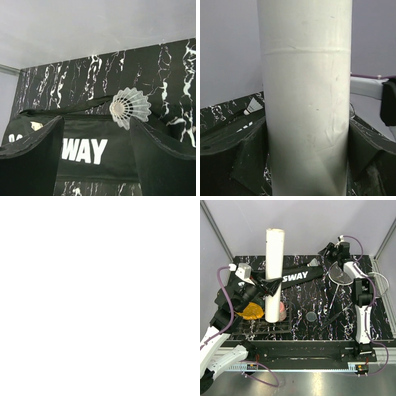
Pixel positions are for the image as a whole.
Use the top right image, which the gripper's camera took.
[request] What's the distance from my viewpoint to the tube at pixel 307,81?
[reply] Approximately 3.6in
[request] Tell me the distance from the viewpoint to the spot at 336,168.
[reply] Approximately 4.3in
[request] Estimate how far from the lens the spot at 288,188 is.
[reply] Approximately 4.4in
